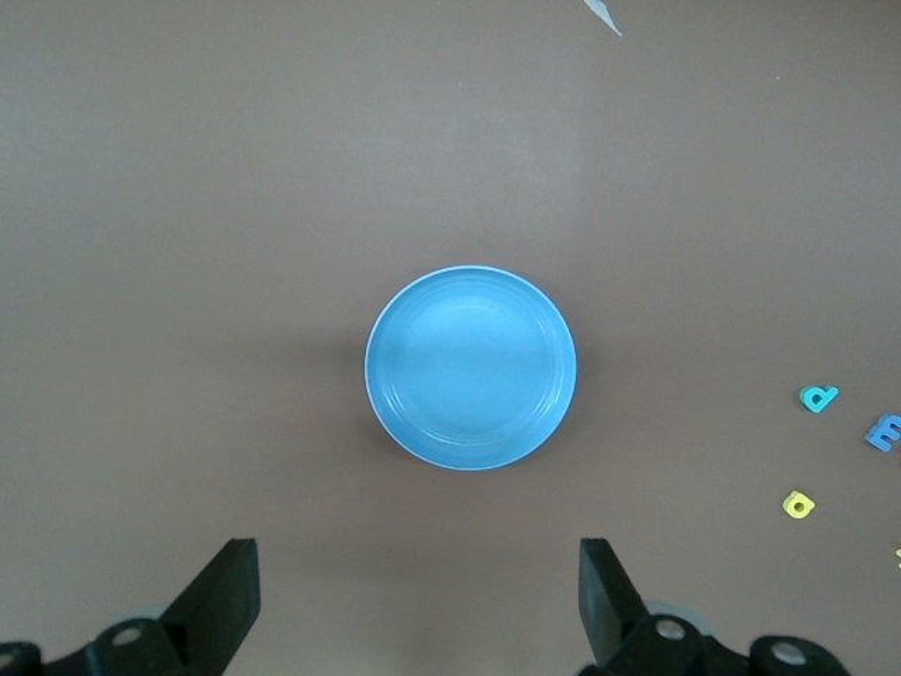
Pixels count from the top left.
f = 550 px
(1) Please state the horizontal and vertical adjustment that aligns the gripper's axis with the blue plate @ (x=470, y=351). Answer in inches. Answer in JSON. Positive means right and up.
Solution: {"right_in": 1.0, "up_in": 0.9}
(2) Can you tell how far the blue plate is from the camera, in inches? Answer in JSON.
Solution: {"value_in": 20.7}
